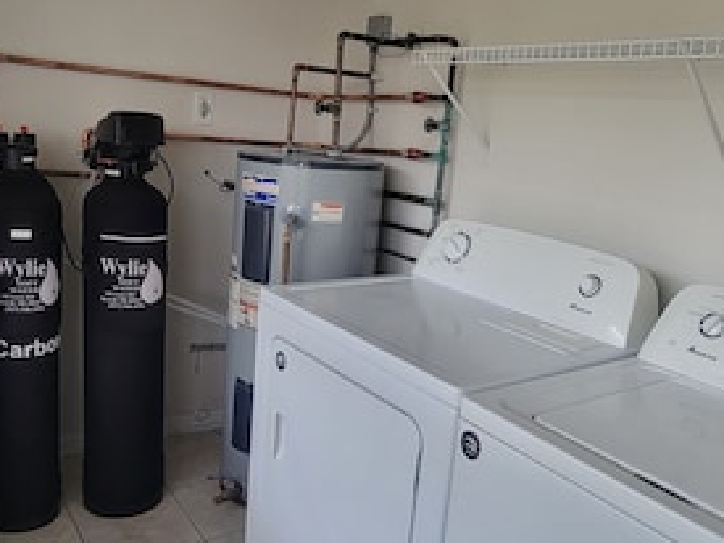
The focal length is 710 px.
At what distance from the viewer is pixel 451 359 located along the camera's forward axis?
4.79 ft

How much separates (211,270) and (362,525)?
5.14ft

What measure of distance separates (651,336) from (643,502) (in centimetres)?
68

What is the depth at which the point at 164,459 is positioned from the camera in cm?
270

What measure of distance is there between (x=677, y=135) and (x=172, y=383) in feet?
6.89

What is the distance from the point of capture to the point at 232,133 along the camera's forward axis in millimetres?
2789

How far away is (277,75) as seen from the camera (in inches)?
112

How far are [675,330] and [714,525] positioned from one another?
0.69 meters

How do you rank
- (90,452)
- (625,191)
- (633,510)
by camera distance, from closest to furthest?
(633,510)
(625,191)
(90,452)

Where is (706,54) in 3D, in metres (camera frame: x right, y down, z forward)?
(0.68, -0.43, 1.43)

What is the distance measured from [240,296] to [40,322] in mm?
633

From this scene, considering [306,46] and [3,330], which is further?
[306,46]

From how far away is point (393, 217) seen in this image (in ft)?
8.65

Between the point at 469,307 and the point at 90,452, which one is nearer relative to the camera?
the point at 469,307

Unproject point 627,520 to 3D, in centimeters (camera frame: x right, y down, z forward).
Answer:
(37, 35, 102)

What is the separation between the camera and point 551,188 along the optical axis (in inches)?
82.4

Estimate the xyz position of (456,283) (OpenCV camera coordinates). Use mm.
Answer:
(270, 34, 2060)

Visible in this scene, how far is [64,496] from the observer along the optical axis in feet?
8.10

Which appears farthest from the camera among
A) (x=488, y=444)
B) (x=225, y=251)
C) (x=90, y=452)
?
(x=225, y=251)

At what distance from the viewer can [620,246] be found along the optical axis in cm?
192

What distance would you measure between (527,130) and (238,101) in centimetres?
119

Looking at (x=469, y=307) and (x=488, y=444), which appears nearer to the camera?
(x=488, y=444)

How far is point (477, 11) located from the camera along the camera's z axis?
229 centimetres
